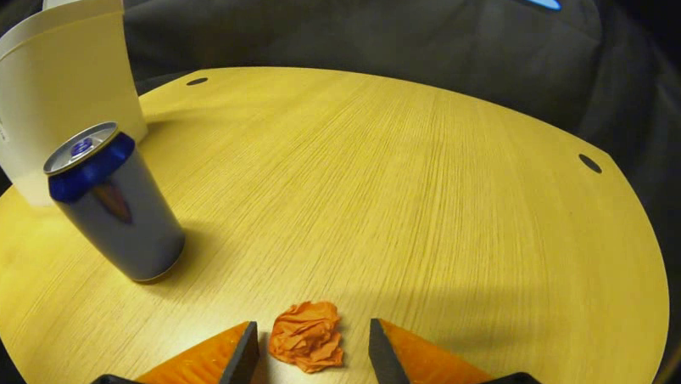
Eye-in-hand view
Between point (165, 254) and point (253, 54), how much farther out is the latter? -> 47.1 centimetres
Estimate how far from the lens point (360, 341) is. -> 12.5 centimetres
How much greater is the camera distance to point (489, 155) than to point (375, 353)? -> 18.9 centimetres
From this vantage point, how far off is point (92, 148)? -> 8.9 centimetres
Check whether the distance from the camera to point (430, 189) exceeds 10 centimetres. -> Yes
